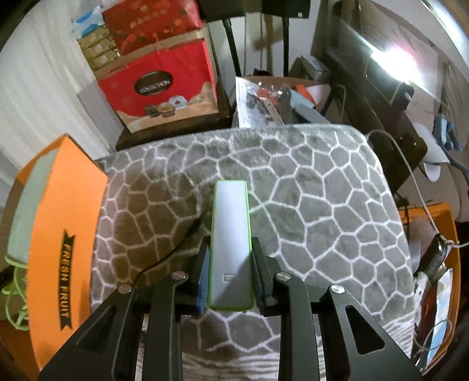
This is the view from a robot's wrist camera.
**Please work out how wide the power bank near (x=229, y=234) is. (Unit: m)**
0.025 metres.

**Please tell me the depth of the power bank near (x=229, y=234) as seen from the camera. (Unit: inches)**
4.4 inches.

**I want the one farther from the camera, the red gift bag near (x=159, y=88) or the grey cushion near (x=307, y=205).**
The red gift bag.

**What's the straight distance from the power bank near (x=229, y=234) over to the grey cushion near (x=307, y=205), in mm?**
89 millimetres.

